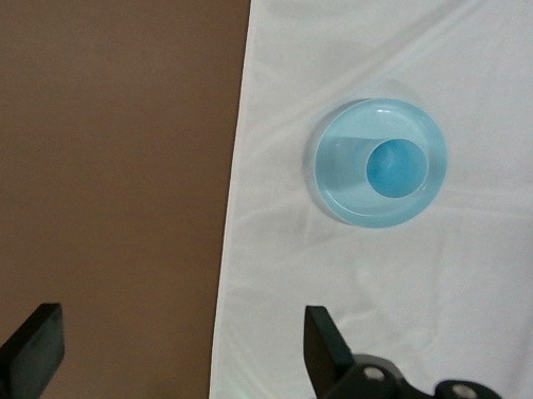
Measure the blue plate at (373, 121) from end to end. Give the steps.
True size ~ 18.6 cm
Endpoints: (315, 162), (446, 162)
Size in pixels = 446 - 315 = 131 px
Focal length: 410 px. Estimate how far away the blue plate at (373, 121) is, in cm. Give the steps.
Depth = focal length * true size / size in pixels = 410 * 18.6 / 131 = 58.2 cm
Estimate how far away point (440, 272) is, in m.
0.614
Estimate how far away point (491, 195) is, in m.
0.591
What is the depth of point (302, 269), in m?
0.621
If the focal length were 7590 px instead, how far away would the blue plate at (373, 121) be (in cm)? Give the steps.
Depth = focal length * true size / size in pixels = 7590 * 18.6 / 131 = 1077.7 cm
